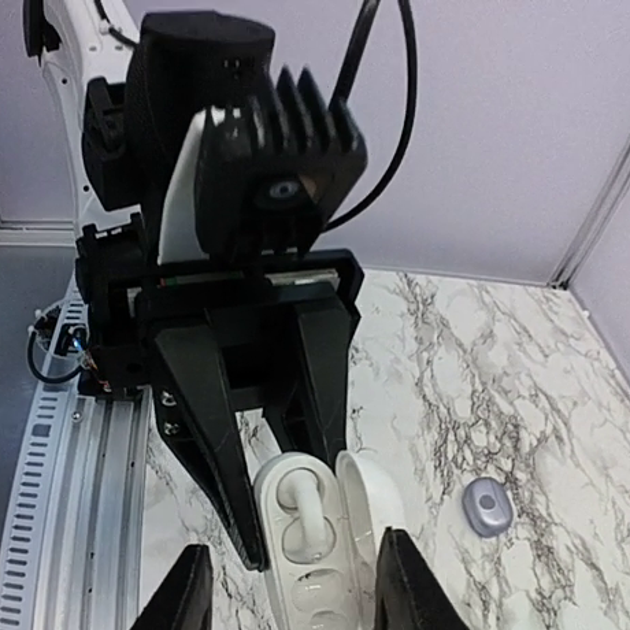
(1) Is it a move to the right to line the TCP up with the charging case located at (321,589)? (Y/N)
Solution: Y
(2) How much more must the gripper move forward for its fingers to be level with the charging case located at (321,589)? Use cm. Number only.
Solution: 1.3
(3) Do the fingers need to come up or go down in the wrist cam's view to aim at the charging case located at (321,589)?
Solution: down
